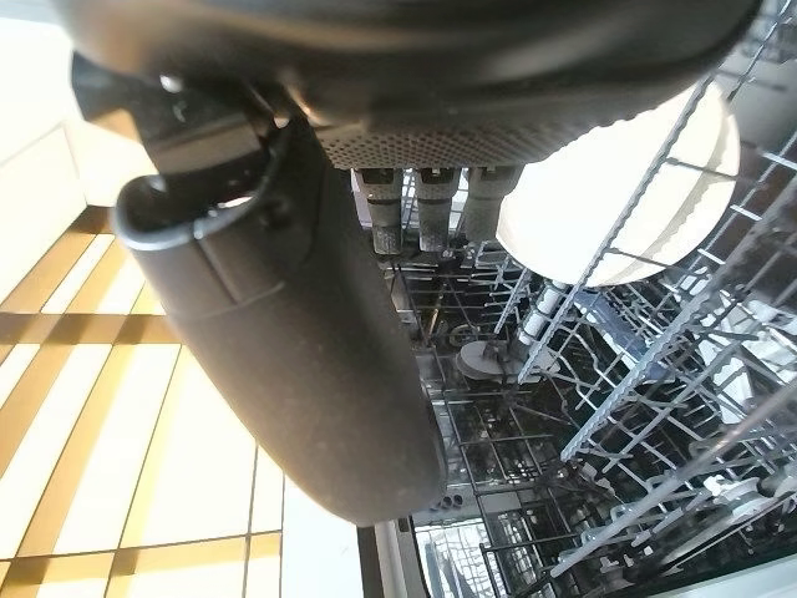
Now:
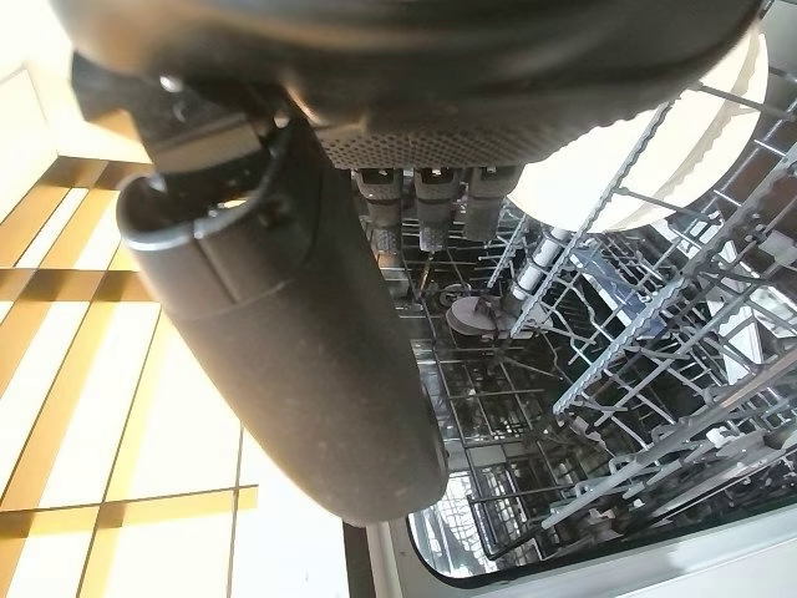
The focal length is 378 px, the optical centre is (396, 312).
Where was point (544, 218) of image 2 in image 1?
[543, 268]
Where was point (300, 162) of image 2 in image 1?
on the gripper
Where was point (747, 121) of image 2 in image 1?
[724, 189]
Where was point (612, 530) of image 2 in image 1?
[623, 579]
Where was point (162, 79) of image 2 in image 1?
on the gripper
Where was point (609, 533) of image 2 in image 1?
[620, 582]
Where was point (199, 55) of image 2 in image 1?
on the gripper
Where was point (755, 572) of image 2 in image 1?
out of view
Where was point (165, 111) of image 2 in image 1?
on the gripper
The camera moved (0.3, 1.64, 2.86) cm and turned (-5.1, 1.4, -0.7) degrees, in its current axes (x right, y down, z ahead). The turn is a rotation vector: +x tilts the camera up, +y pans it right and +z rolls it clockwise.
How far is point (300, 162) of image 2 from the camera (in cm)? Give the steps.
Match in image 1: it moves with the camera, so can't triangulate
Depth: about 4.7 cm
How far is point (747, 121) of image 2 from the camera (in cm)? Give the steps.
Match in image 1: (724, 189)
Lens distortion: small
With the camera's turn undone = (724, 189) rotated by (5.1, -1.4, 0.7) degrees = (720, 158)
Shift in y = 158 - 121 = 37 px
Pixels from centre = 158 - 312 = -154 px
Depth = (focal length * move down - pixels from centre * move ahead) / shift = (378 * 1.64 - (-154) * 2.86) / 37 = (619.92 - (-440.44)) / 37 = 1060.36 / 37 = 28.7 cm
